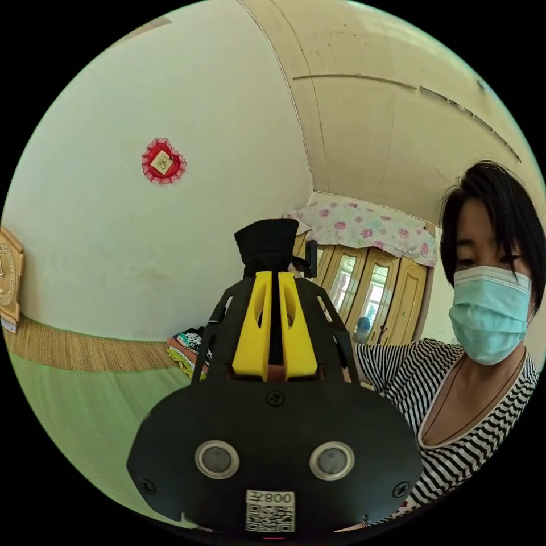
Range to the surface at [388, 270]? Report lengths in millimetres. Maybe 1952 mm.
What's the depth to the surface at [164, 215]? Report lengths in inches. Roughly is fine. The depth is 37 in.
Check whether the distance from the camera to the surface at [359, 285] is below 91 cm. Nope
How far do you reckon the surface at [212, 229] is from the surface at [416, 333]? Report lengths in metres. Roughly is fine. About 2.98 m, straight-line.
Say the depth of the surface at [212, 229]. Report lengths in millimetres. I'd estimate 1368 mm.
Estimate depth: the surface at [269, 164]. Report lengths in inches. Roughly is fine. Depth: 66 in.
